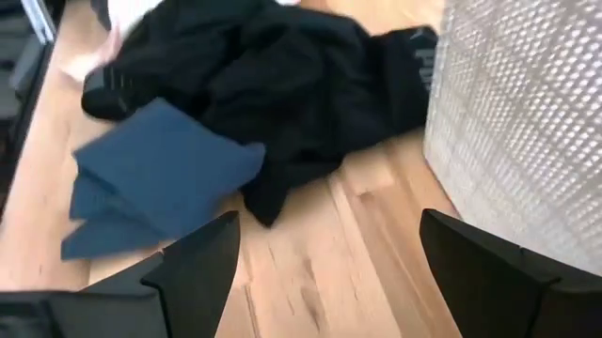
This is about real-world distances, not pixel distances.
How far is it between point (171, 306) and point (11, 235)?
0.32 metres

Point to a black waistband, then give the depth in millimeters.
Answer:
(413,61), 273 millimeters

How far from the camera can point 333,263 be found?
232 millimetres

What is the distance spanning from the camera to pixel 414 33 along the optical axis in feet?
0.94

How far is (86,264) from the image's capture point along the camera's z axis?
0.830 ft

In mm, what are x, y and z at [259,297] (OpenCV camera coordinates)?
(-37, 93, 225)

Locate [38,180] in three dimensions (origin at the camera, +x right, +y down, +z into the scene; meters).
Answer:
(-0.272, 0.010, 0.306)

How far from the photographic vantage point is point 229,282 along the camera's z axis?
0.10 metres

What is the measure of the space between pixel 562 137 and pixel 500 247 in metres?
0.08

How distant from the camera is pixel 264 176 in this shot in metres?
0.24

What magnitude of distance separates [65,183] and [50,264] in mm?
83

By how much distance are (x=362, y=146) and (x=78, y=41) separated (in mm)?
454

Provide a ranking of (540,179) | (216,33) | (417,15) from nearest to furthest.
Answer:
1. (540,179)
2. (216,33)
3. (417,15)

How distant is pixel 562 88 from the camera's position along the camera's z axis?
0.393 ft

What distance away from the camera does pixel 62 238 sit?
268 mm

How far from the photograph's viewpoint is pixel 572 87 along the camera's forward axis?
116 mm

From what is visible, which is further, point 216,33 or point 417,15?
point 417,15

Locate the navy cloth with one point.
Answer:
(154, 183)

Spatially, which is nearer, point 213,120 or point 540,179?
point 540,179
